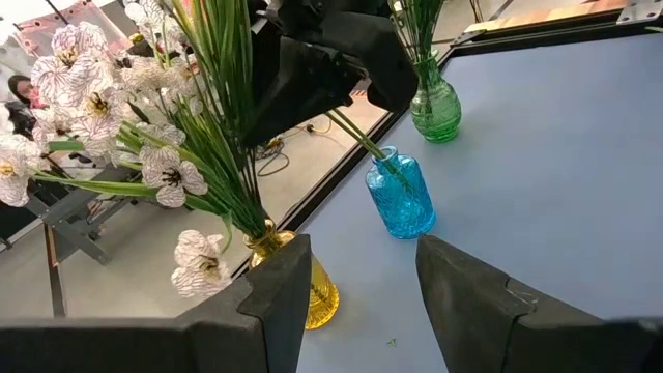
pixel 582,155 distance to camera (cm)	39
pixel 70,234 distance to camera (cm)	238
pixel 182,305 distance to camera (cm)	179
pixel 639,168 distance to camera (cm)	35
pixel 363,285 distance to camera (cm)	38
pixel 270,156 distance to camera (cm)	280
